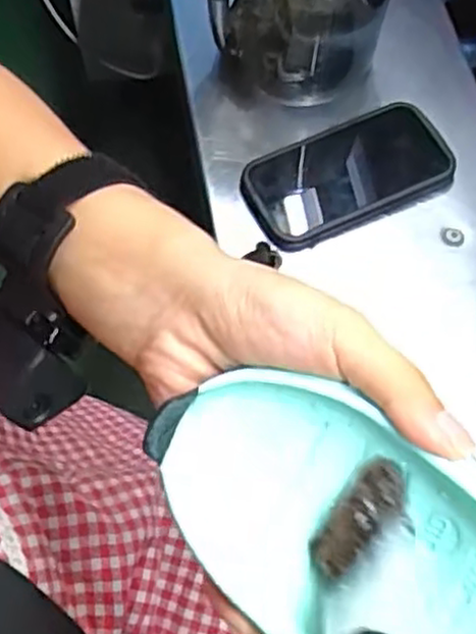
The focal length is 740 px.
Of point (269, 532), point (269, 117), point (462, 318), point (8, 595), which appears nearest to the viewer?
point (269, 532)

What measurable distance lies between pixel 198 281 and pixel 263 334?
0.101ft

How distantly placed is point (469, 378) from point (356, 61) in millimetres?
262

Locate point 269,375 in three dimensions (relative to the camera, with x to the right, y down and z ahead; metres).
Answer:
(0.010, 0.018, 0.239)

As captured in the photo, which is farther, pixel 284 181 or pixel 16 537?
pixel 284 181

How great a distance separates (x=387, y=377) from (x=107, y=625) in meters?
0.234

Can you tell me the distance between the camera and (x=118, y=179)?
281 mm

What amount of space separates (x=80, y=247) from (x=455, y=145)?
1.332 feet

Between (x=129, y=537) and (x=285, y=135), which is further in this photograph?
(x=285, y=135)

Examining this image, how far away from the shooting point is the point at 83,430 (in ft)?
1.700

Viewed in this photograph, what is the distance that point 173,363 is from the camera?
0.810 ft

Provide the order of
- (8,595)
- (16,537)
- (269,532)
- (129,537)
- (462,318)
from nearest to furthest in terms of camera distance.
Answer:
(269,532) → (8,595) → (16,537) → (129,537) → (462,318)

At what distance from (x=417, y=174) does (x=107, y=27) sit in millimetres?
866

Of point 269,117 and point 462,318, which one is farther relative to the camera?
point 269,117

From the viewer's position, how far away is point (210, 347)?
0.243m

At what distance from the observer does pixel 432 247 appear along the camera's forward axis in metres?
0.550

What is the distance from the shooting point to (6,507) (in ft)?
1.186

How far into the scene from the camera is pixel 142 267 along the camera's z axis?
256 mm

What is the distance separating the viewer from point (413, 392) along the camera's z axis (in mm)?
229

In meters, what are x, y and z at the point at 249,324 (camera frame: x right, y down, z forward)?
(0.003, 0.002, 0.234)

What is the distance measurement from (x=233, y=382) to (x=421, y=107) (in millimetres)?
423

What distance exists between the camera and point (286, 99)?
0.587m

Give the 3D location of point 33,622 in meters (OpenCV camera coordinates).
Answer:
(-0.091, 0.134, 0.328)
